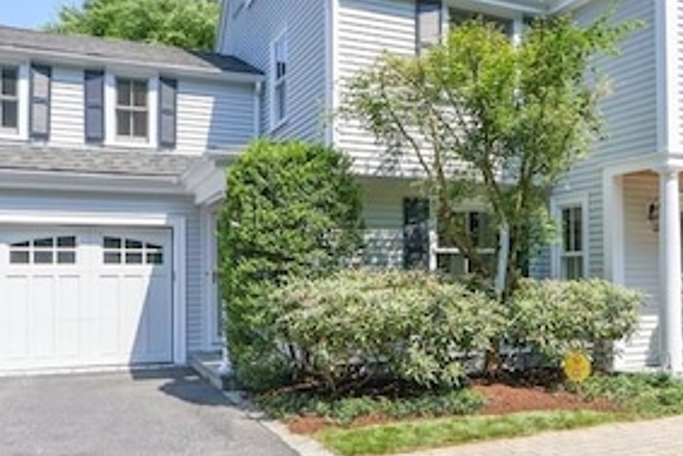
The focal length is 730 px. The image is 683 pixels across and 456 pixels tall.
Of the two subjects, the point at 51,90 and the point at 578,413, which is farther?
the point at 51,90

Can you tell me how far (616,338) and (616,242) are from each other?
1.74 m

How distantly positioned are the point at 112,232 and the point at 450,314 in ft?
22.4

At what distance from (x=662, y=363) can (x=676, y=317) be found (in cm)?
75

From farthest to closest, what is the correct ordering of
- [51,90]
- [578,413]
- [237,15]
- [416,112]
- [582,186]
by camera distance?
1. [237,15]
2. [51,90]
3. [582,186]
4. [416,112]
5. [578,413]

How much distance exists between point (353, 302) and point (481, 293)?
1842 mm

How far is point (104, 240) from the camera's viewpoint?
12.9m

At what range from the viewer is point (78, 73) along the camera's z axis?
13748mm

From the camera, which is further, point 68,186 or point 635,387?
point 68,186

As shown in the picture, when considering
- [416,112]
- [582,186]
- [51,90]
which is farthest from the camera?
[51,90]

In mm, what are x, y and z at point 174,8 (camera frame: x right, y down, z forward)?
(-5659, -7693, 26688)

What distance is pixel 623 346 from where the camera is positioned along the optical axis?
1046 centimetres

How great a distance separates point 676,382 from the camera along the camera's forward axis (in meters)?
8.62

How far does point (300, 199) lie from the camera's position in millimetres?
9047

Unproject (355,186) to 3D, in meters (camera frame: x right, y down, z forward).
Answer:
(0.22, -0.53, 9.47)

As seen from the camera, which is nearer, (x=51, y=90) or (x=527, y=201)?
(x=527, y=201)

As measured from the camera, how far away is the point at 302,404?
8.40 meters

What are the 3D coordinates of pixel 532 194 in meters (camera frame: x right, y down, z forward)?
(2.42, -0.43, 8.98)

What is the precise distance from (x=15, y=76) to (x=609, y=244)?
1034 centimetres

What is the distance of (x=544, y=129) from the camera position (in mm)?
8443

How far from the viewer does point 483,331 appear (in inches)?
334

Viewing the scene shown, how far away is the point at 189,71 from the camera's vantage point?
14.1m

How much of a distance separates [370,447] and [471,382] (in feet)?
8.77
